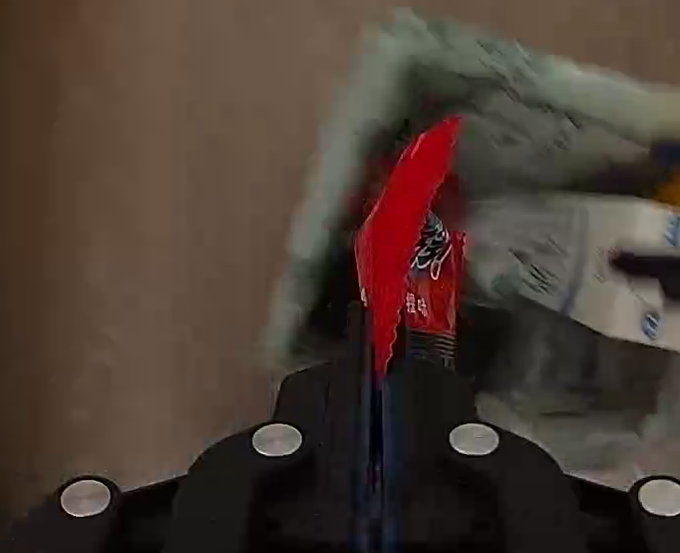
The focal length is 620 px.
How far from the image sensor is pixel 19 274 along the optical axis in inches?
19.37

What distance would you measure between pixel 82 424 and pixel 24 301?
117 millimetres

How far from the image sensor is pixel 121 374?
0.499m

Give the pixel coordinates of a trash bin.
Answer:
(479, 84)

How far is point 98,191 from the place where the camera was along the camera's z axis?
1.628 feet

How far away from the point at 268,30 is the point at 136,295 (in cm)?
25.6

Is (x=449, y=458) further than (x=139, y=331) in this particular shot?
No

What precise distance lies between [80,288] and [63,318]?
0.103 ft

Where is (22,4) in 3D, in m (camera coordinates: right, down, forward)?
(-0.309, -0.244, 0.488)

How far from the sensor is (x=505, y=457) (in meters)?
0.074

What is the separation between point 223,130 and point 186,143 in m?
0.034

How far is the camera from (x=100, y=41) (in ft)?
1.621

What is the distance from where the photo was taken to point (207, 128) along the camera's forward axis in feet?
1.645

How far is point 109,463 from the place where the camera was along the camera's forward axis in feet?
1.637

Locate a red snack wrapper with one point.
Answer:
(409, 235)

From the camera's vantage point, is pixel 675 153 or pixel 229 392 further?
pixel 229 392

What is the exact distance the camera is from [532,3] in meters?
0.516

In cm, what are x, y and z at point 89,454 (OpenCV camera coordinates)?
(-21.9, 16.4, 49.8)

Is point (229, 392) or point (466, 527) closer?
point (466, 527)
